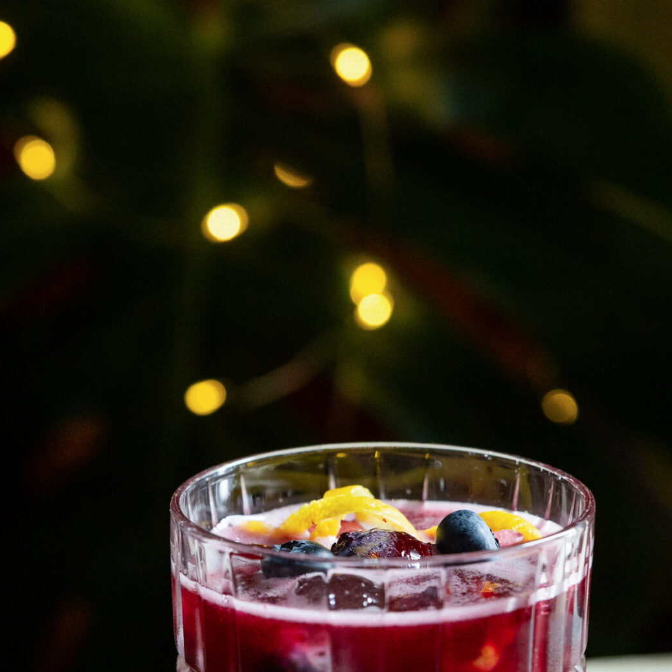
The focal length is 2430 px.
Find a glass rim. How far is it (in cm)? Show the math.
Pixel: (388, 560)
Endpoints: (169, 507), (593, 507)
Size in the image = 593 - 169 = 424 px
True size: about 8.6 cm
Distance from the camera = focal length * true size / size in the image = 2430 * 8.6 / 424 = 49.3 cm
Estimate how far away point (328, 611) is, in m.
0.471
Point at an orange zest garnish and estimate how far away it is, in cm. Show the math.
Pixel: (340, 511)
Endpoints: (279, 522), (397, 509)
Size in the image = sqrt((397 - 279)^2 + (522 - 509)^2) = 119 px
True size: about 2.5 cm
Distance from the camera = focal length * true size / size in the image = 2430 * 2.5 / 119 = 51.1 cm
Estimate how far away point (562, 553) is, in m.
0.482
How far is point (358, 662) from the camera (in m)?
0.475
